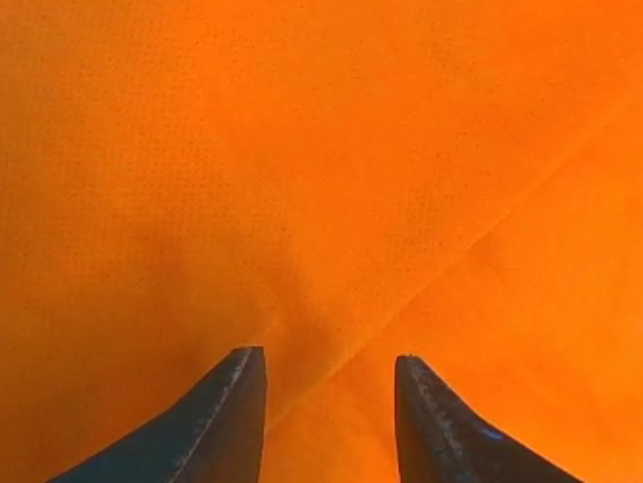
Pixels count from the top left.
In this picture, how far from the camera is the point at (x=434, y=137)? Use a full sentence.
The z-distance from the camera to the point at (x=434, y=137) is 19.1 cm.
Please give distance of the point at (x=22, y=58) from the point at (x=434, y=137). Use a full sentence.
The real-world distance between the point at (x=22, y=58) and the point at (x=434, y=137) is approximately 9.7 cm.
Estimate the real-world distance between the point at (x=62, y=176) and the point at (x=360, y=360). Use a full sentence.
The actual distance between the point at (x=62, y=176) and the point at (x=360, y=360) is close to 8.7 cm.
